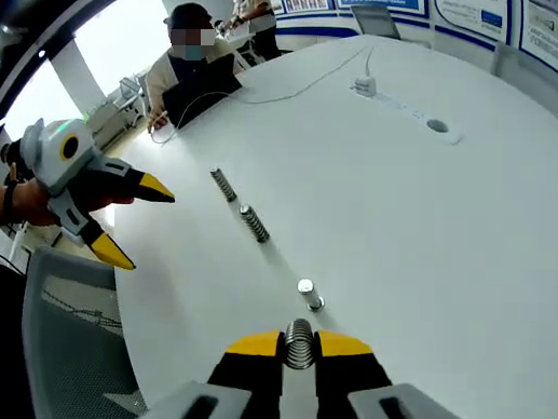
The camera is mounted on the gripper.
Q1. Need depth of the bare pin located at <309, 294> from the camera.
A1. about 15.5 centimeters

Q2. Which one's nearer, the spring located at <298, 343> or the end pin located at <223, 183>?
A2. the spring

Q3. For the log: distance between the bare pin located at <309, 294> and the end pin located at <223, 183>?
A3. about 18.7 centimeters

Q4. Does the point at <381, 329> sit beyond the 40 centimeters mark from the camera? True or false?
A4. false

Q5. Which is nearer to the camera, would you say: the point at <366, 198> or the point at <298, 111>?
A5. the point at <366, 198>

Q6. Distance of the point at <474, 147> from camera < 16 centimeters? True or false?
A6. false

